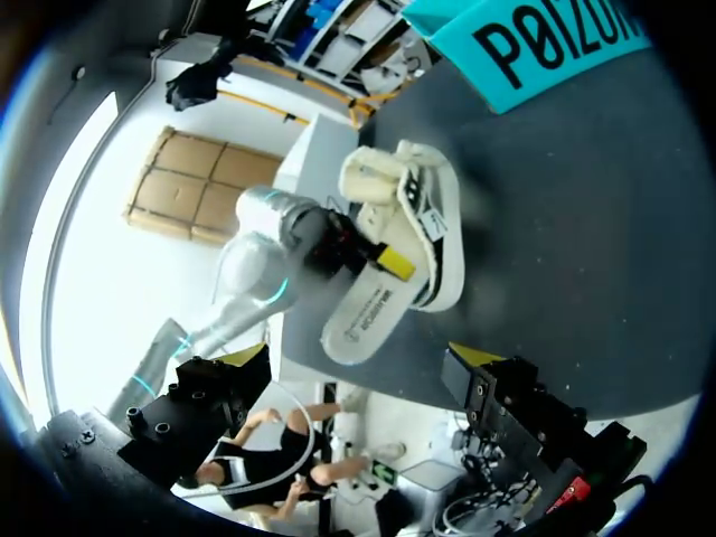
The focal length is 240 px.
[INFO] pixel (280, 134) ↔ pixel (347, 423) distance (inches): 92.9
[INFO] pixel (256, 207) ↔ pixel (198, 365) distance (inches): 14.4
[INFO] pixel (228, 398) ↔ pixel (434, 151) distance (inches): 14.6
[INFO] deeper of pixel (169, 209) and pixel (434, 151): pixel (169, 209)
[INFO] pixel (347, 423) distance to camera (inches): 57.3
